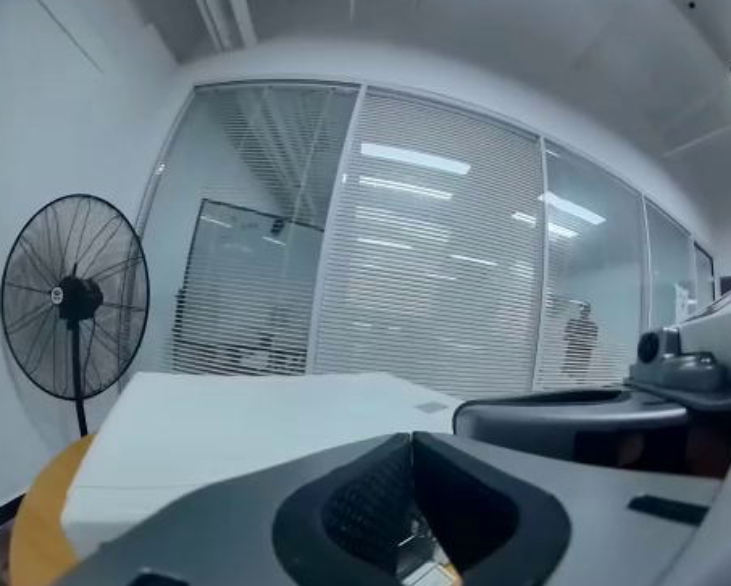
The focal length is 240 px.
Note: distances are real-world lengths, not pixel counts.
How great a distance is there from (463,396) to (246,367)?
99.6cm

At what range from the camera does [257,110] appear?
44.95 inches

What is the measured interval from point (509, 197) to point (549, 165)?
442mm

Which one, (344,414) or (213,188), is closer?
(344,414)

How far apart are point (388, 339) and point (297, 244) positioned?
1.896ft

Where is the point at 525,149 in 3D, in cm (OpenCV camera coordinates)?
(88.7, -85.5, 110.9)

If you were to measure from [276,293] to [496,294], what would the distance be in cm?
100.1

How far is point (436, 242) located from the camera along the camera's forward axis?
3.448 feet

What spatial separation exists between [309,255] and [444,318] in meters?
0.658

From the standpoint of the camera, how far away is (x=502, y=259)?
41.26 inches

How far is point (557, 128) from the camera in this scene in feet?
3.729

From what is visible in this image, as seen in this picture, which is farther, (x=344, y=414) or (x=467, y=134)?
(x=467, y=134)

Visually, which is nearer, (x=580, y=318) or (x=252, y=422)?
(x=252, y=422)

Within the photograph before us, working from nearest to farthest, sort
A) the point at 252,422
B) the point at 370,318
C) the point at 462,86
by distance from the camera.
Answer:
1. the point at 252,422
2. the point at 370,318
3. the point at 462,86

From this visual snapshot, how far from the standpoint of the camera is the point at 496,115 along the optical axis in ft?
3.640

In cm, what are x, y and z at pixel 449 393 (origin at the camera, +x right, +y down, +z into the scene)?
(36.7, 45.1, 98.9)

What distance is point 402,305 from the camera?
102.5 cm

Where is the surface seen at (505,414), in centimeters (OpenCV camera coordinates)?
(6.1, 5.4, 8.9)

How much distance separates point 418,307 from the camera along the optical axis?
1.024 metres

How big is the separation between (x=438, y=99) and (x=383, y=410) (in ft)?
5.001

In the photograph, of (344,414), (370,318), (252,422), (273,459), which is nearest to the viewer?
(273,459)

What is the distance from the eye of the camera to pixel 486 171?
108.8 centimetres

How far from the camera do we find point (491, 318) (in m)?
1.022
